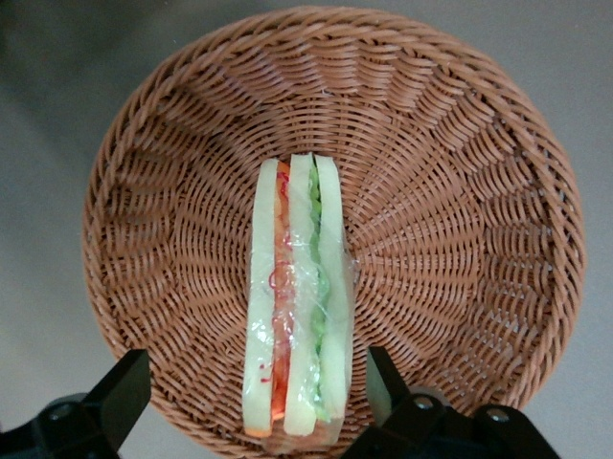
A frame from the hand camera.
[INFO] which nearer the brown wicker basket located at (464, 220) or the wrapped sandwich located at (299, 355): The wrapped sandwich
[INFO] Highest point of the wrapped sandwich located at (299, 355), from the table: 129 mm
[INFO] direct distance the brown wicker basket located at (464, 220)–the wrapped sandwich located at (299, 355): 143 mm
